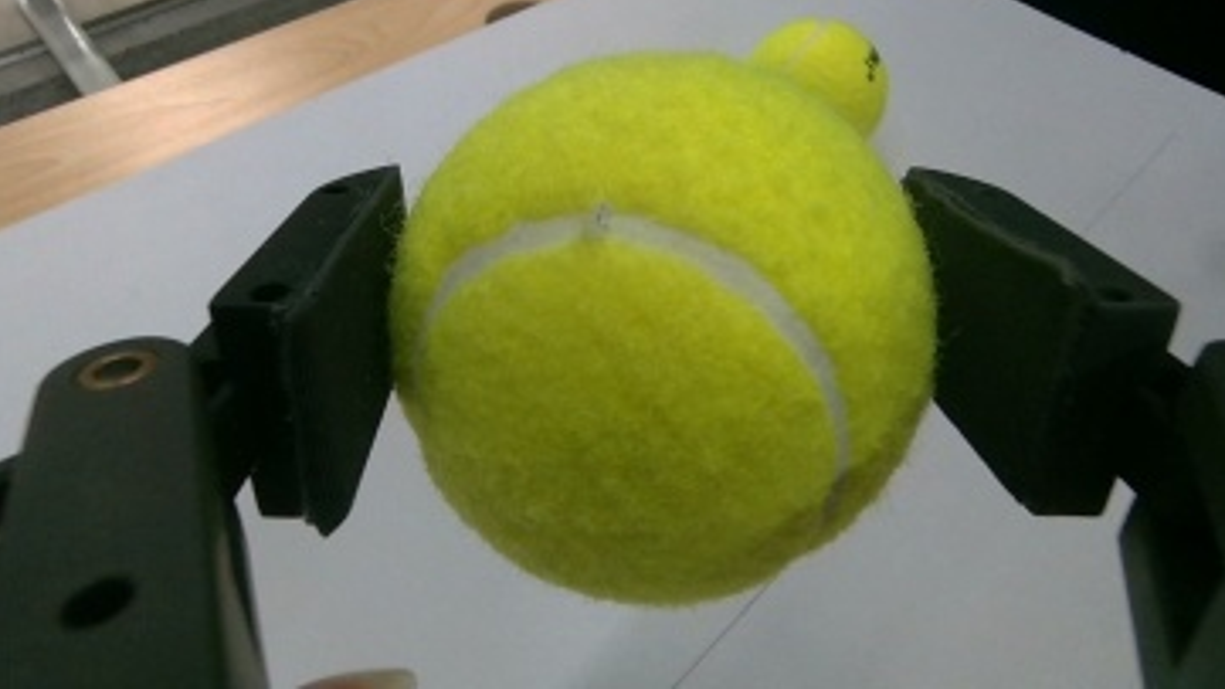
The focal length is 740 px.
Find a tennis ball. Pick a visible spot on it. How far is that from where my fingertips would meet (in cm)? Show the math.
Where the fingertips would meet: at (636, 249), depth ≈ 10.8 cm
Tennis ball: at (660, 307), depth ≈ 7.5 cm
Forward = object depth - fingertip depth = 7.5 - 10.8 = -3.3 cm
Right of the fingertips ≈ 0.1 cm
Down from the fingertips ≈ 0.7 cm
Distance = sqrt(forward^2 + right^2 + down^2) = sqrt((-3.3)^2 + 0.1^2 + 0.7^2) = 3.4 cm
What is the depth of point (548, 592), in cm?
22.5
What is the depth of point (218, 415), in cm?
7.4
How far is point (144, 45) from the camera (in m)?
1.52
